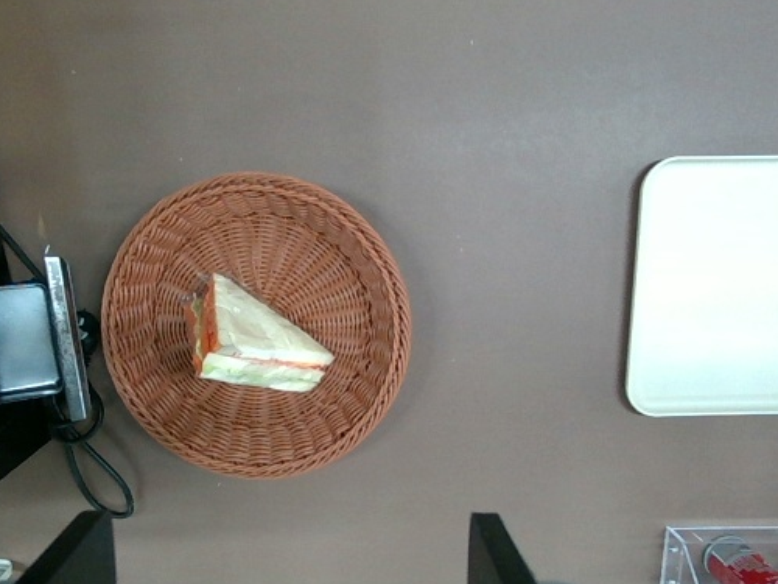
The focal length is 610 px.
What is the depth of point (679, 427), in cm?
64.5
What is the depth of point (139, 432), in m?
0.646
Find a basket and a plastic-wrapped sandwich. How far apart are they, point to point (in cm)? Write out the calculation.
Basket: pixel (273, 232), depth: about 59.1 cm
Plastic-wrapped sandwich: pixel (249, 346), depth: about 51.0 cm
Offset across the image: about 10.9 cm
Depth offset = 59.1 - 51.0 = 8.1 cm
Total distance = sqrt(offset across the image^2 + depth offset^2) = sqrt(10.9^2 + 8.1^2) = 13.6 cm
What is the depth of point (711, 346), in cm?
62.6
